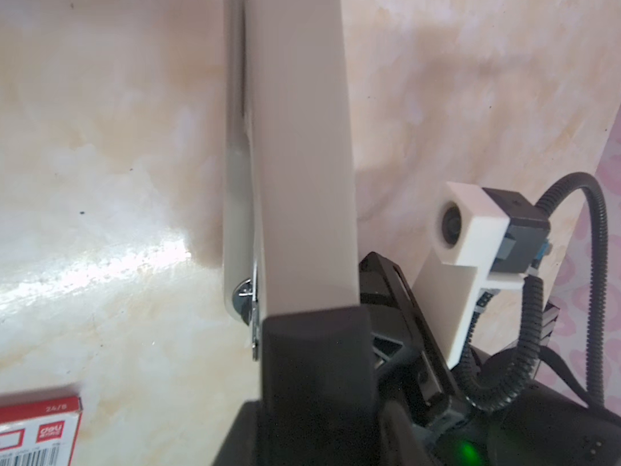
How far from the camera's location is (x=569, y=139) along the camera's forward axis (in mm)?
403

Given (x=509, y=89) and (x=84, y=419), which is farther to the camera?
(x=509, y=89)

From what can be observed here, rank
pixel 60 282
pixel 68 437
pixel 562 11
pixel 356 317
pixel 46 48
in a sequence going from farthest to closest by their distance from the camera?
pixel 562 11
pixel 68 437
pixel 60 282
pixel 46 48
pixel 356 317

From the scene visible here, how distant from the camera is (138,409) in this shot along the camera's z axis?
0.23 m

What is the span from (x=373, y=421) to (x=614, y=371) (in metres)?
0.69

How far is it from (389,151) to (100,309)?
187 millimetres

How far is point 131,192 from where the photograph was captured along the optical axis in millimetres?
173

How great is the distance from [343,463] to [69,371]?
0.17 metres

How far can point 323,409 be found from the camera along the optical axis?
0.08 meters

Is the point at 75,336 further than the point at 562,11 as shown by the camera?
No

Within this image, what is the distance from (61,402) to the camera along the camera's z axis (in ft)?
0.63

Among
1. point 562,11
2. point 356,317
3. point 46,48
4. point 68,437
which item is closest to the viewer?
point 356,317

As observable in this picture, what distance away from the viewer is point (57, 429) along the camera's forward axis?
0.19 m

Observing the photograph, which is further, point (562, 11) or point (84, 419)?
point (562, 11)

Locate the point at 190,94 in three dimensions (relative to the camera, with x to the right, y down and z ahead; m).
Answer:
(-0.053, -0.058, 0.169)

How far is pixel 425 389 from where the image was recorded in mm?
199

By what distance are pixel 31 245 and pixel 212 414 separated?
0.504 ft

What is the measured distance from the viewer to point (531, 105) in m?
0.33

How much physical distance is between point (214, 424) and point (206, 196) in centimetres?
15.3

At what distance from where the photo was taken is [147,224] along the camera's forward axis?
0.18 m

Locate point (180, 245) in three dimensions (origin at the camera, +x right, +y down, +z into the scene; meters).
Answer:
(-0.066, 0.005, 0.197)

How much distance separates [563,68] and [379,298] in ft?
0.94

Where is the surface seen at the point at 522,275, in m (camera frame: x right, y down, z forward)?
(0.108, 0.020, 0.196)
